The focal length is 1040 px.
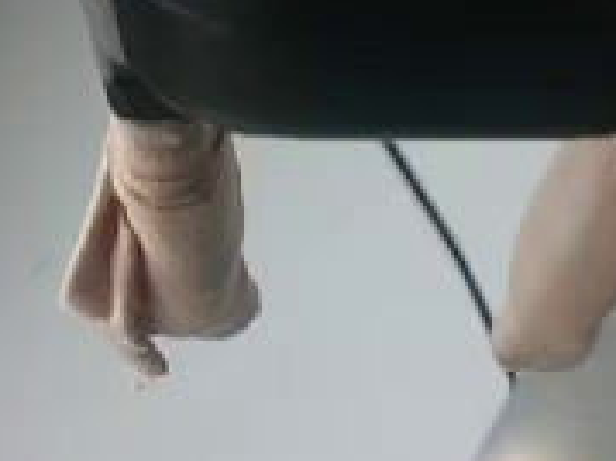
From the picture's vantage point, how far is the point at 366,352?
1.16 meters

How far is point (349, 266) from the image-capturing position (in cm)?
122.8

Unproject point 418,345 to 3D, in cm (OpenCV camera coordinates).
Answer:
(12.1, 12.7, 114.4)

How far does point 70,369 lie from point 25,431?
0.294 feet

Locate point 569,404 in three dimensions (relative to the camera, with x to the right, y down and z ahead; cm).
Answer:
(7.9, 5.3, 31.6)

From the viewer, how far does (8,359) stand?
1338 mm

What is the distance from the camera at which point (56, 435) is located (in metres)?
1.25

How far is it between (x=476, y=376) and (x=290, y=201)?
13.70 inches

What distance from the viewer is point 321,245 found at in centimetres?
125.9

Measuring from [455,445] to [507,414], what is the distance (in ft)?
2.56

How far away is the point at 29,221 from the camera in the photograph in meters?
1.45

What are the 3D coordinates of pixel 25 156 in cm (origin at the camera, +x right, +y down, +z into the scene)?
(-40.7, -10.7, 152.0)

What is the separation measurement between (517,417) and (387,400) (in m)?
0.82

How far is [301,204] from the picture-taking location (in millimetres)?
1305

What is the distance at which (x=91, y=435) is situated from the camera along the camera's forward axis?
1236mm

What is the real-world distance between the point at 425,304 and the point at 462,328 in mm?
55

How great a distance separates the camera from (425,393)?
1116mm
